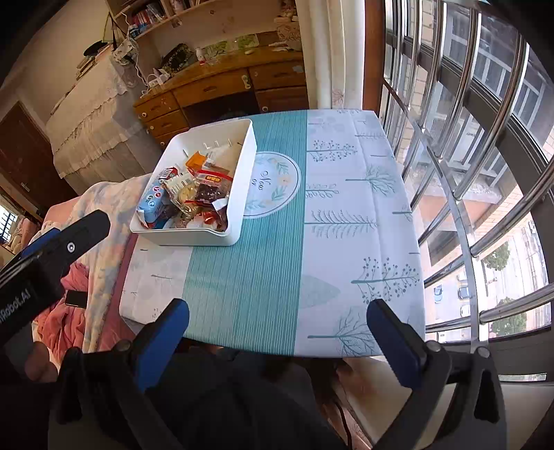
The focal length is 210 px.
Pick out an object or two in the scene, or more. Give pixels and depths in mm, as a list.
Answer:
- orange packet [196,160]: 474 mm
- table [242,277]: 382 mm
- white bin [194,239]: 381 mm
- blue pack [152,204]: 391 mm

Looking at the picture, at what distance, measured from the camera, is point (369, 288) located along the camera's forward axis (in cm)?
33.2

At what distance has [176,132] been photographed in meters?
1.231

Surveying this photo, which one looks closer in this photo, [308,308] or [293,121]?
[308,308]

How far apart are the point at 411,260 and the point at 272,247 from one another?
0.265 meters

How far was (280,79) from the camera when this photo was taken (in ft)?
2.897

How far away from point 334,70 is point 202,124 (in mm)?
1183

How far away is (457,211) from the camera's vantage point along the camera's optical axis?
291 mm

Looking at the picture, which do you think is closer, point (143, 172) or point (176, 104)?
point (176, 104)

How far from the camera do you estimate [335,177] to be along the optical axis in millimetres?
444

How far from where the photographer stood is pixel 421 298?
301 mm

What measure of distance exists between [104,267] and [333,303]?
31.15 inches

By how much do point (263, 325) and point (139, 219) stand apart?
1.163ft

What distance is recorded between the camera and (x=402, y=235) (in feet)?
1.174

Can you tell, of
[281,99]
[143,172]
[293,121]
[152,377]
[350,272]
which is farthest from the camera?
[143,172]

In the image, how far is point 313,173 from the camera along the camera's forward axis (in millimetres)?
458

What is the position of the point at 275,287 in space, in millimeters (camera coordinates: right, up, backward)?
(-4, -86, -363)

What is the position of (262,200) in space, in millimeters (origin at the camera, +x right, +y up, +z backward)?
(-32, 81, -449)
